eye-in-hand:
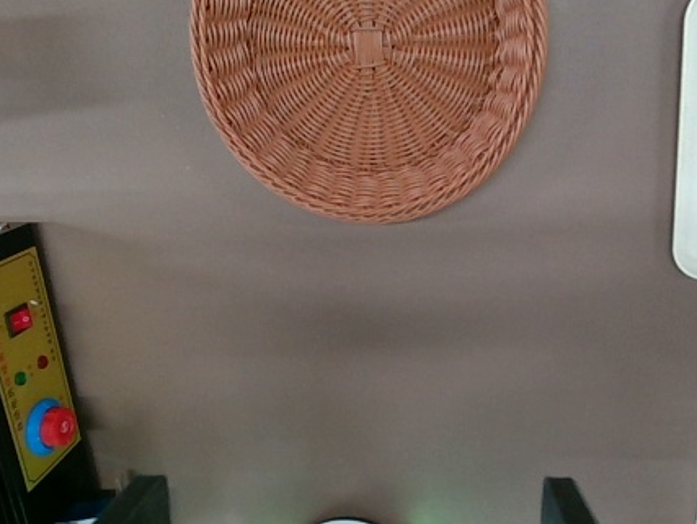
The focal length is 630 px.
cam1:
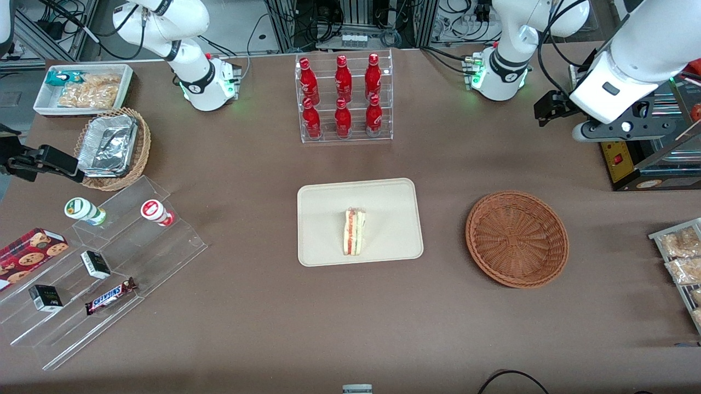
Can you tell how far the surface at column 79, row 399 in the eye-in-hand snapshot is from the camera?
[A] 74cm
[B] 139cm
A
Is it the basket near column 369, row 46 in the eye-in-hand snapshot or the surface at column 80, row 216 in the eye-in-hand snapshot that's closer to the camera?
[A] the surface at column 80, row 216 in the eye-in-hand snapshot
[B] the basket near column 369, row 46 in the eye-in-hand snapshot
B
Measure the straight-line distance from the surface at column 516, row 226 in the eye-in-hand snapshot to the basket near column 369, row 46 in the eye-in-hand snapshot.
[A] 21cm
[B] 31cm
A
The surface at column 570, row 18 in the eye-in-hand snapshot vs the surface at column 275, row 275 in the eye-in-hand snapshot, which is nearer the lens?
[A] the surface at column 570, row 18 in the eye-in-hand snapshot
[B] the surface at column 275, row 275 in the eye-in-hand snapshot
A
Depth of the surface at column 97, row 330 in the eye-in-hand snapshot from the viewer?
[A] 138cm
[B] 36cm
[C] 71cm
C
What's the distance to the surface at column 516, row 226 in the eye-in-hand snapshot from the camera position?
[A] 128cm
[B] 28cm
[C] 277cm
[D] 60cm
D
